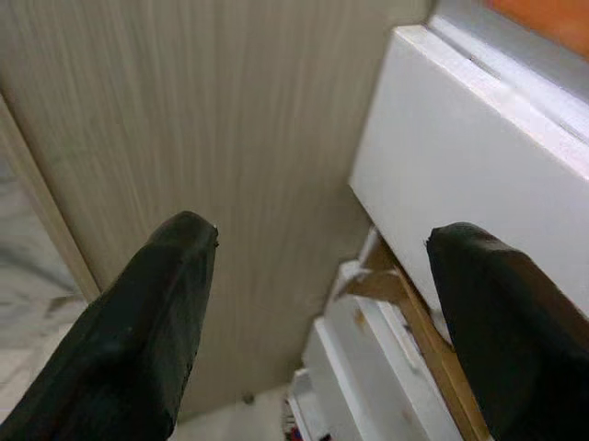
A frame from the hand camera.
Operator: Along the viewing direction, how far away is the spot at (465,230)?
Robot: 0.090 m
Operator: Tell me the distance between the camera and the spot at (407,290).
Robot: 0.371 m
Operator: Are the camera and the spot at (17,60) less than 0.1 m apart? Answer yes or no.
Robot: no
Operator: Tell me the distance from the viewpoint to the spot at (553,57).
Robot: 0.197 m
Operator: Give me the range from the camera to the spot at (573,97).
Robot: 0.192 m
